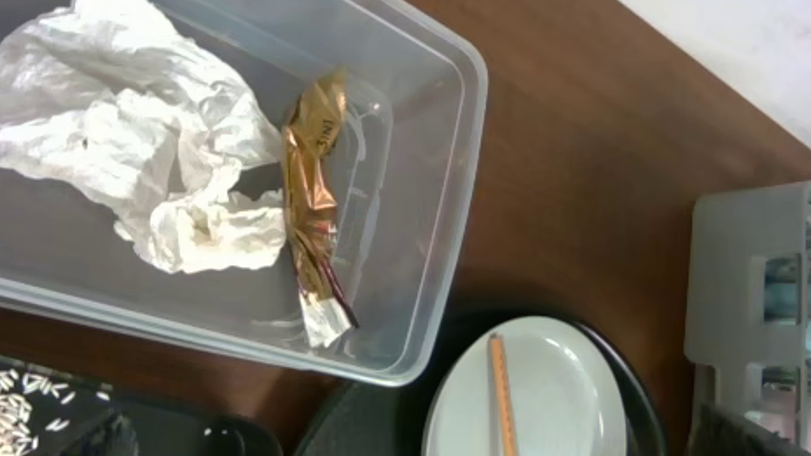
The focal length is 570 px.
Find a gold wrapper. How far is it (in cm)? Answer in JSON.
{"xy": [313, 128], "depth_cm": 32.8}
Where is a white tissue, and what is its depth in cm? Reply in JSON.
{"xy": [110, 98], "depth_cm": 26.3}
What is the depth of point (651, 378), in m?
0.510
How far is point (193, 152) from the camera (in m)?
0.287
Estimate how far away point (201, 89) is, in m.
0.320
